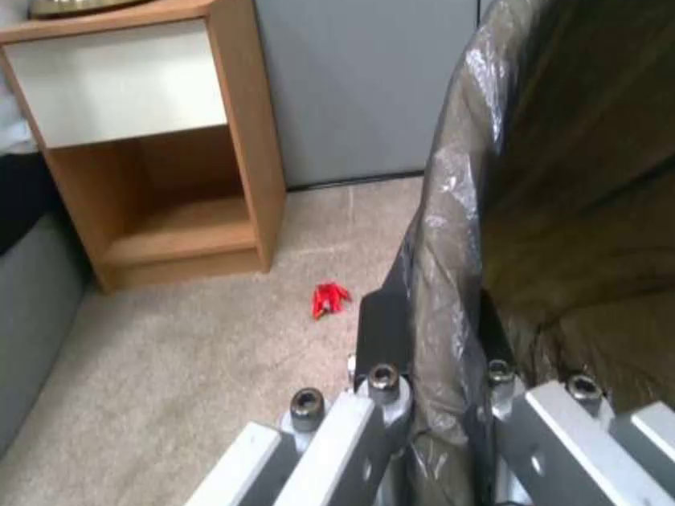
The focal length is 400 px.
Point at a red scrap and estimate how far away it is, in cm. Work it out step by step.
Location: (330, 294)
Endpoints: (311, 304), (347, 291)
Size in the image = sqrt((347 - 311)^2 + (304 - 291)^2) = 38 px
True size: about 8.1 cm
Distance from the camera = focal length * true size / size in the image = 400 * 8.1 / 38 = 85.3 cm
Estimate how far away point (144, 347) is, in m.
0.822
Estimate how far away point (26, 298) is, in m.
0.743
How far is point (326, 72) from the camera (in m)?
1.097
